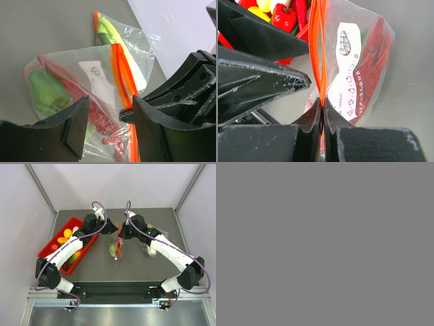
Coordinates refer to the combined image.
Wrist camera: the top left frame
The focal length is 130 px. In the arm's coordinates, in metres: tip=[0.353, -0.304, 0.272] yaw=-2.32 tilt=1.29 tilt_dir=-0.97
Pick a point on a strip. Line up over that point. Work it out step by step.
Strip: at (120, 74)
Where the gripper would land: (92, 104)
Error right in the picture ≈ 0.010 m
Error up in the picture ≈ 0.029 m
Picture right, in the arm's axes = (cos(yaw), sin(yaw)) = (cos(-2.32), sin(-2.32)) = (-0.681, -0.732)
Picture up, in the arm's axes = (-sin(yaw), cos(yaw)) = (0.732, -0.681)
Move = error right × picture right + error up × picture up = 0.010 × (-0.681, -0.732) + 0.029 × (0.732, -0.681) = (0.014, -0.027) m
Goal = tip + move = (0.353, -0.304) + (0.014, -0.027) = (0.367, -0.331) m
Distance to move = √(0.014² + (-0.027)²) = 0.030 m
Already lined up (within 0.02 m)? 0.030 ≥ 0.02, so no
